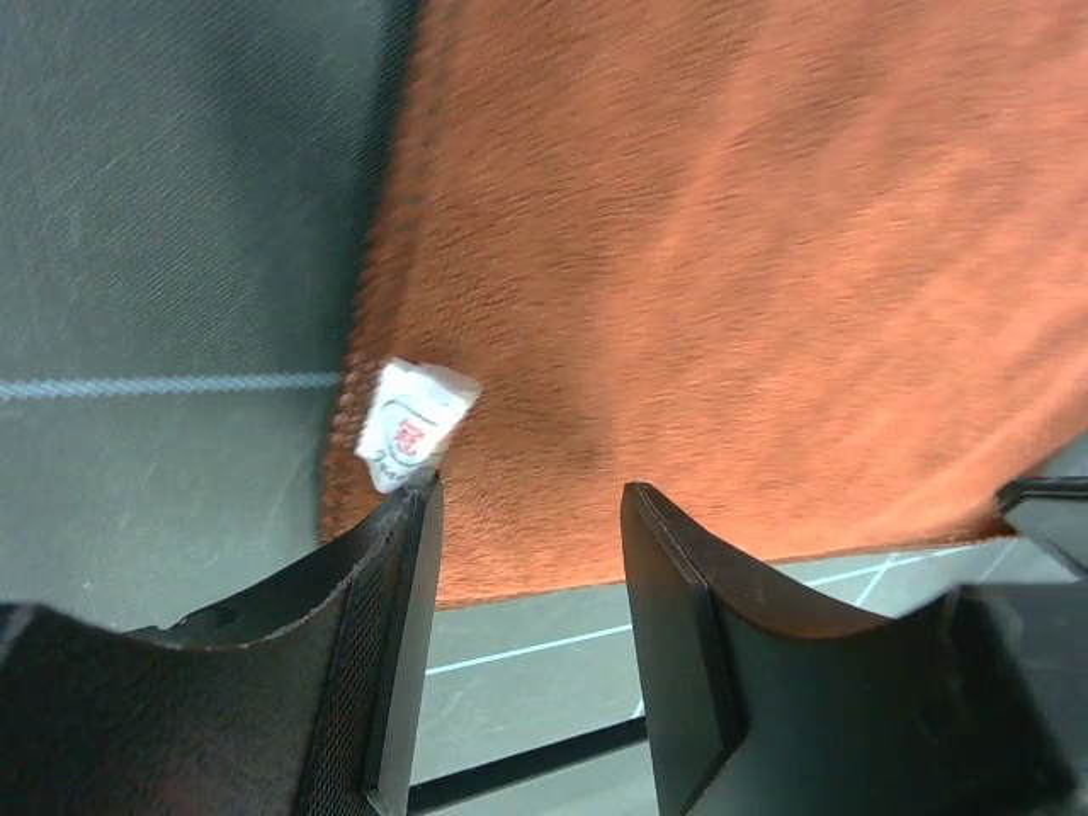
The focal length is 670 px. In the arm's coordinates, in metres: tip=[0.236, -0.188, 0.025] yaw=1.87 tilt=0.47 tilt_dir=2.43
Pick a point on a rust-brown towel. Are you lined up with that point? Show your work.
Rust-brown towel: at (750, 254)
Spot straight below the gripper: (508, 457)
Gap right in the picture ≈ 0.059 m
Gap up in the picture ≈ 0.042 m
Picture right, in the arm's axes = (cos(yaw), sin(yaw)) = (cos(1.87), sin(1.87)) = (-0.295, 0.956)
Picture up, in the arm's axes = (-sin(yaw), cos(yaw)) = (-0.956, -0.295)
Move = gap right × picture right + gap up × picture up = 0.059 × (-0.295, 0.956) + 0.042 × (-0.956, -0.295) = (-0.058, 0.044) m
Goal = tip + move = (0.236, -0.188) + (-0.058, 0.044) = (0.178, -0.144) m
Distance to move = √((-0.058)² + 0.044²) = 0.073 m
Lined up (within 0.02 m)? 0.073 ≥ 0.02, so no
